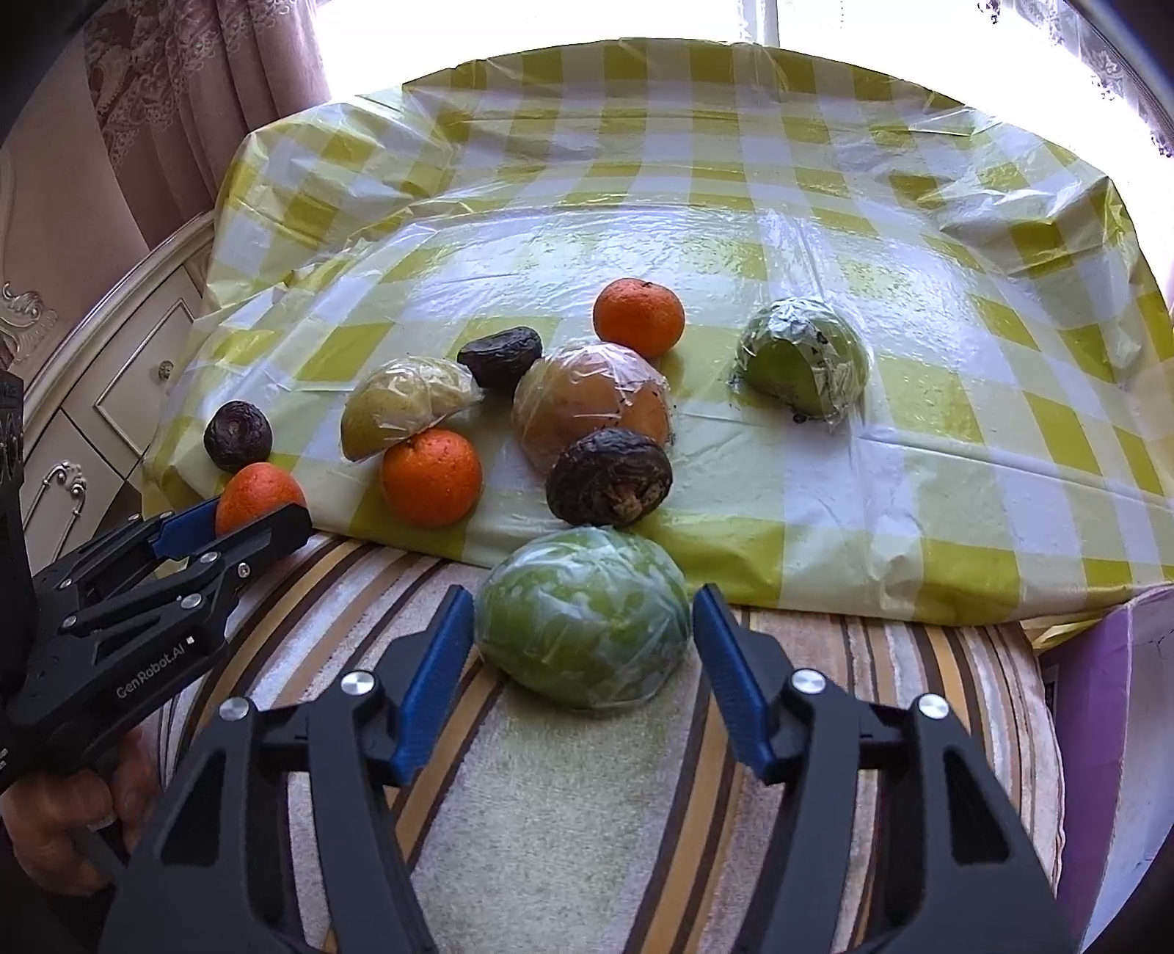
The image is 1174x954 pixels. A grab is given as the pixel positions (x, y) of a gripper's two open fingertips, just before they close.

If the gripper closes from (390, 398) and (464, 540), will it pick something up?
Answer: Yes

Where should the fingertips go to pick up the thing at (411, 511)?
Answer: [[405, 539], [478, 374]]

